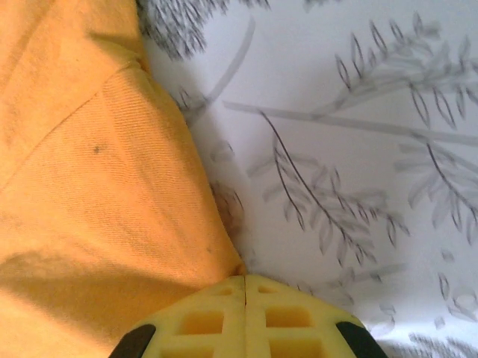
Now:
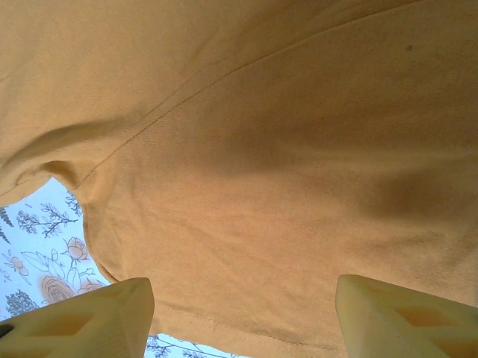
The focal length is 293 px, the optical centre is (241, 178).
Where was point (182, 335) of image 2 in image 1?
out of view
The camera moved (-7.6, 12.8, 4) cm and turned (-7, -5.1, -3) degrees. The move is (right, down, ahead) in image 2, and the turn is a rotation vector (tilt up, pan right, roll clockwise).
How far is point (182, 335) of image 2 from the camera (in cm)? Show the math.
Match in image 1: out of view, so can't triangulate
Depth ≈ 18.0 cm
